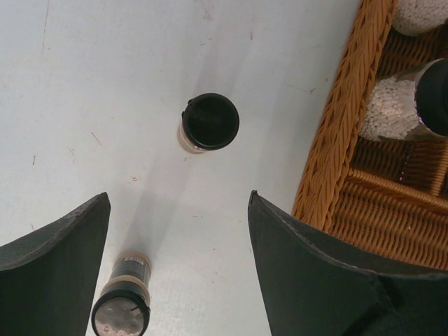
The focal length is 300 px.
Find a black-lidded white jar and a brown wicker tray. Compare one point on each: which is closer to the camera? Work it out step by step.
Black-lidded white jar: at (422, 99), depth ≈ 22.8 cm
Brown wicker tray: at (385, 201), depth ≈ 32.4 cm
Comparison: 22.8 < 32.4
Answer: black-lidded white jar
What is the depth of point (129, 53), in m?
0.313
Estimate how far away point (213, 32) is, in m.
0.318
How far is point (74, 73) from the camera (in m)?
0.310
